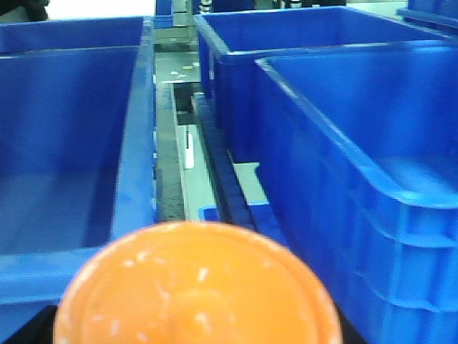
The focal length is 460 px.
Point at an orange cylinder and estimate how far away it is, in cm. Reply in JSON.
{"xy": [196, 321], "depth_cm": 8.0}
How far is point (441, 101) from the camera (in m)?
0.634
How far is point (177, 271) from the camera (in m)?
0.088
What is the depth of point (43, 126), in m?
0.625
